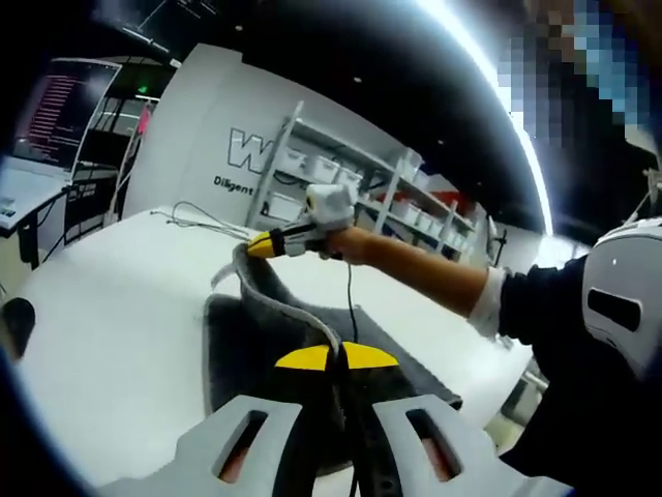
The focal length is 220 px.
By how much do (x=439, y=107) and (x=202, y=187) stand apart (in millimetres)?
3097

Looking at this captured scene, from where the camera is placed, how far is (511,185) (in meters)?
3.013

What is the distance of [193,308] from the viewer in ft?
0.964

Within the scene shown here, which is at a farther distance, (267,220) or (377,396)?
(267,220)

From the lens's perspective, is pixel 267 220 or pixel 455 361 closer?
pixel 455 361

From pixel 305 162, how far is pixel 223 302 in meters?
2.371

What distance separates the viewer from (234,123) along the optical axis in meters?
2.195

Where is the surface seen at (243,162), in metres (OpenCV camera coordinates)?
(-1.143, -1.059, 2.414)

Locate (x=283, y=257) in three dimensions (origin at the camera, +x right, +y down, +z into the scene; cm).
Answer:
(-19.7, 3.7, 82.2)

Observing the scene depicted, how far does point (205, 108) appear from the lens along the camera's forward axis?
1818 mm

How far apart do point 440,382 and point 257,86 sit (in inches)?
126.27

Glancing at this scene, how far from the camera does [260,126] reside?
2.367 metres

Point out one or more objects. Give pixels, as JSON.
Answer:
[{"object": "wide white table", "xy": [114, 299]}, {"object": "thin grey cable", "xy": [196, 221]}]

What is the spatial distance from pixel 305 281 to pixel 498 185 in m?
4.388

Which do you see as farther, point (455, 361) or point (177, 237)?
point (177, 237)

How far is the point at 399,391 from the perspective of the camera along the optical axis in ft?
0.221

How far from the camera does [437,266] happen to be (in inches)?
12.06

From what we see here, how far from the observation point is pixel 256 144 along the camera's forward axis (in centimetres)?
241.9
